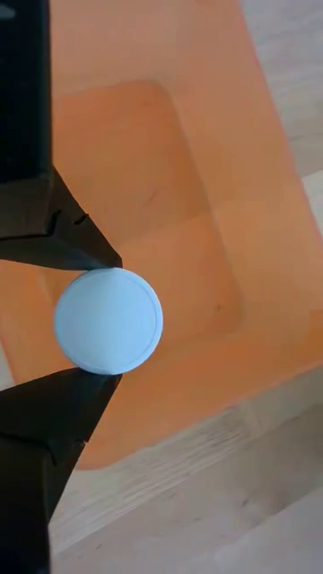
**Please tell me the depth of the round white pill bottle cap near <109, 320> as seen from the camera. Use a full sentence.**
Looking through the camera, the round white pill bottle cap near <109, 320> is about 3.6 inches away.

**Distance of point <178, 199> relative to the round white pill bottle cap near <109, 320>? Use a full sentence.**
The distance of the round white pill bottle cap near <109, 320> from point <178, 199> is about 4.2 inches.

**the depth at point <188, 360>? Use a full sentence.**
Seen from the camera, point <188, 360> lies at a depth of 6.7 inches.

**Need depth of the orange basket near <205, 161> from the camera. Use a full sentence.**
Relative to the camera, the orange basket near <205, 161> sits at a depth of 7.0 inches.

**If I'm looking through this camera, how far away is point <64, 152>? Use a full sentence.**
The distance from the camera to point <64, 152> is 6.4 inches.

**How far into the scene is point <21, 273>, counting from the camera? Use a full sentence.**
Looking through the camera, point <21, 273> is about 6.1 inches away.

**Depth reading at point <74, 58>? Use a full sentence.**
Relative to the camera, point <74, 58> sits at a depth of 6.5 inches.

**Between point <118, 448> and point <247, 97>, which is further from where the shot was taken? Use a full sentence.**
Comparing how far point <247, 97> and point <118, 448> are from the camera, the farther is point <247, 97>.

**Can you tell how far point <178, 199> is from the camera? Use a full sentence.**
In this image, the depth of point <178, 199> is roughly 6.8 inches.

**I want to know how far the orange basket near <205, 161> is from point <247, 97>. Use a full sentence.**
The orange basket near <205, 161> and point <247, 97> are 2.1 inches apart.

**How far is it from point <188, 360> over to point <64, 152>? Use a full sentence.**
The segment joining point <188, 360> and point <64, 152> has a length of 5.4 inches.

